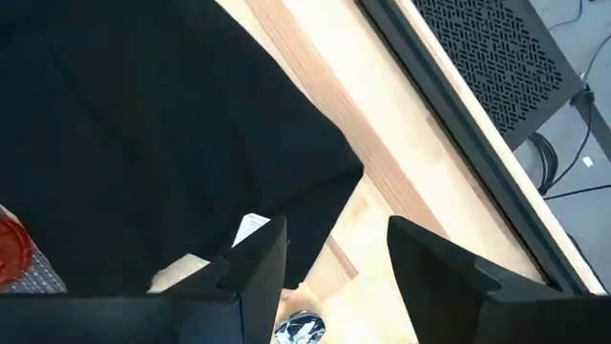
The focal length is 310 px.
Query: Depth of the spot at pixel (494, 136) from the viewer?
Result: Roughly 274 millimeters
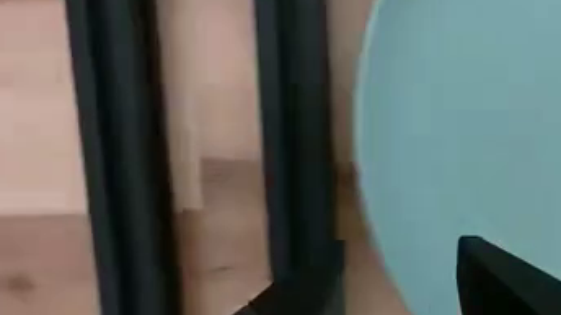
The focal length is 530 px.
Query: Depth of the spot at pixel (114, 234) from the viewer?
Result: Roughly 180 millimeters
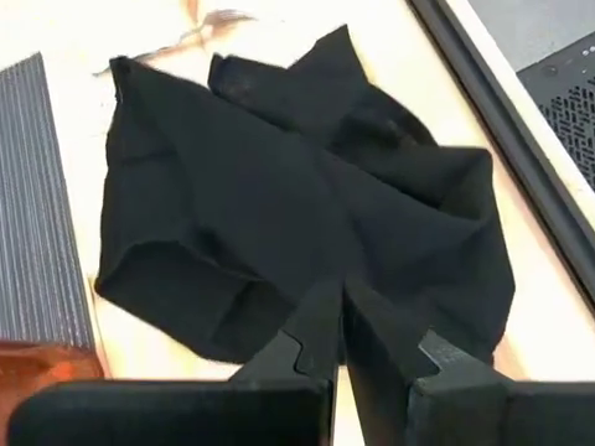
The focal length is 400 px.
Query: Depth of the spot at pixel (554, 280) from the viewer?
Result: Roughly 267 millimeters
